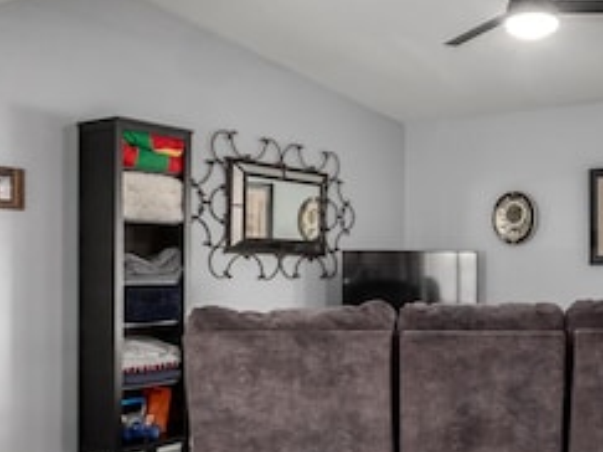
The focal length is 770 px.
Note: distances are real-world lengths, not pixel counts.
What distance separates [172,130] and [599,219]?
3204 mm

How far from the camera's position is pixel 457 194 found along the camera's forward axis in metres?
6.76

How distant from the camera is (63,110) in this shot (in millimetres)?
4973

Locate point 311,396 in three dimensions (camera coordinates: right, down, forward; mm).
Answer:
(49, 630, 2908)

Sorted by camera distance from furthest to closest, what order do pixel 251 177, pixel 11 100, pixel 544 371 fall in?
pixel 251 177 > pixel 11 100 > pixel 544 371

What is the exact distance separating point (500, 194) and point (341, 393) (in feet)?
13.1

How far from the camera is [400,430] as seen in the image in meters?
2.85

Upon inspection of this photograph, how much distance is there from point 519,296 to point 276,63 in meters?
2.68

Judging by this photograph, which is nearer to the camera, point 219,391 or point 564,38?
point 219,391

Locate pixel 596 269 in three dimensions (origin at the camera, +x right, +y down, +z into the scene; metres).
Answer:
(2.34, 0.34, 5.81)

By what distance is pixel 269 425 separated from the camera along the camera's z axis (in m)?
2.95

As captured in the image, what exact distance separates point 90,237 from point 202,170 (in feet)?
3.19

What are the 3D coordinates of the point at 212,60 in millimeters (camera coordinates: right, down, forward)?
(-555, -1122, 5686)

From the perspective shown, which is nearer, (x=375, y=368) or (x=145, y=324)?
(x=375, y=368)

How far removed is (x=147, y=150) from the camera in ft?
16.0

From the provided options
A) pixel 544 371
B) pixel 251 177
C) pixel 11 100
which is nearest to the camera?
pixel 544 371

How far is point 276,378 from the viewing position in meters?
2.93

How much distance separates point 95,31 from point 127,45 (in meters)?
0.21

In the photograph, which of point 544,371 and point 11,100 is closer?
point 544,371

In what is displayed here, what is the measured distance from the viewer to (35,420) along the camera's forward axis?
478 centimetres

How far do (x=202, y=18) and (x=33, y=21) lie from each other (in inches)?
41.2

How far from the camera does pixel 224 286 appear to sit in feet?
18.7

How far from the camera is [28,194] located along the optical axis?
4.82 m
